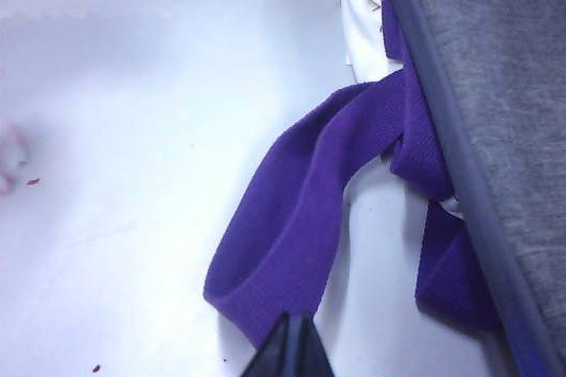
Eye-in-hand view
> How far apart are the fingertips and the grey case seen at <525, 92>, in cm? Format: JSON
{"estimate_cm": 15.3}
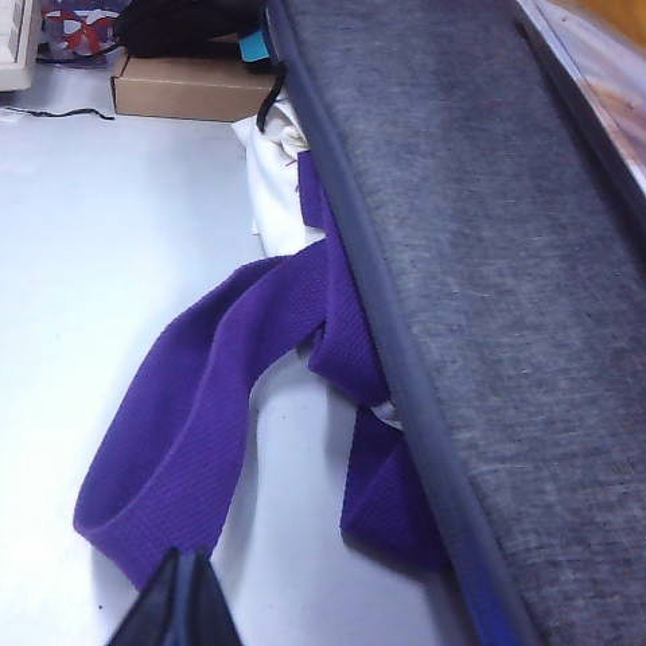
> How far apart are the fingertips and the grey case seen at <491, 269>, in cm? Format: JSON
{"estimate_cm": 15.7}
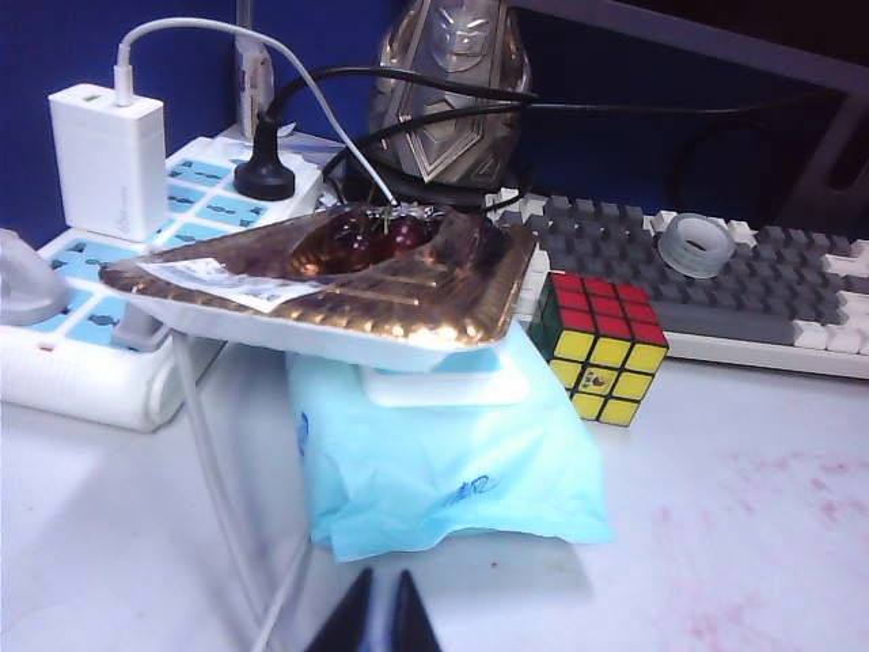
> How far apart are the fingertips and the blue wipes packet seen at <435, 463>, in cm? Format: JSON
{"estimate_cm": 13.3}
